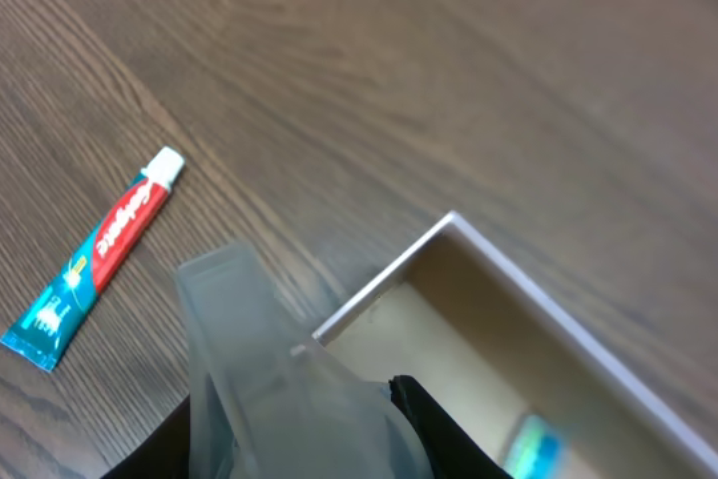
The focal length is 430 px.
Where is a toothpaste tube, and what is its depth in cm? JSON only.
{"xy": [40, 334], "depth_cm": 24.4}
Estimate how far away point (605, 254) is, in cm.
27.1
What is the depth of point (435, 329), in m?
0.255
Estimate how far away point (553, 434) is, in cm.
23.6
